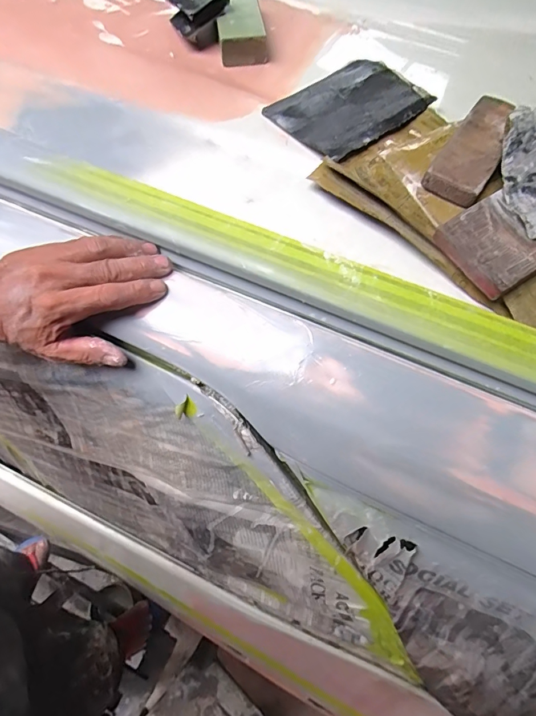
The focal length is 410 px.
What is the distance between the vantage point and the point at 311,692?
0.727 m

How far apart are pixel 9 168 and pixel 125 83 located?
156 mm

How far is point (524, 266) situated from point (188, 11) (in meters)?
0.422

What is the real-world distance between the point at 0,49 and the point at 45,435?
0.463m

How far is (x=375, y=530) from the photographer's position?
0.372 m

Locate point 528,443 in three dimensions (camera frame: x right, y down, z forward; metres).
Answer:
(0.199, 0.065, 0.313)

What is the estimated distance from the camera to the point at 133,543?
2.323 ft

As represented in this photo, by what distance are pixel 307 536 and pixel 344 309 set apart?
9.22 inches

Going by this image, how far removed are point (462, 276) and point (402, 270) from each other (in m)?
0.051

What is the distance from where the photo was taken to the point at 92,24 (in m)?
0.477

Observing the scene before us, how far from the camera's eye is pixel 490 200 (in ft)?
1.146

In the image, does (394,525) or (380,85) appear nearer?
(394,525)

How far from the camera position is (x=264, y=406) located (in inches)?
13.94

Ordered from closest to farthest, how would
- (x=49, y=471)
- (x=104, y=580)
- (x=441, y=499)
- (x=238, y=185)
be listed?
(x=441, y=499) → (x=238, y=185) → (x=49, y=471) → (x=104, y=580)

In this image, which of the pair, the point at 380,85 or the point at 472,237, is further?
the point at 380,85

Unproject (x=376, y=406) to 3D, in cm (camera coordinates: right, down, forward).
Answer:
(8.8, 3.9, 33.2)

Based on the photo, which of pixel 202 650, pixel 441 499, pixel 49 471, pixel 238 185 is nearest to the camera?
pixel 441 499

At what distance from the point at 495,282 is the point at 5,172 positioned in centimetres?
44.3

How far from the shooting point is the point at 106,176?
373 mm

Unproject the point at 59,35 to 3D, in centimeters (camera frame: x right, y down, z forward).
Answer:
(-24.1, -37.4, 47.4)

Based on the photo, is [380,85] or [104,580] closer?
[380,85]

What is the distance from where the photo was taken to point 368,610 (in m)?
0.452

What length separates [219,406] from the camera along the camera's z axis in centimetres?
36.5
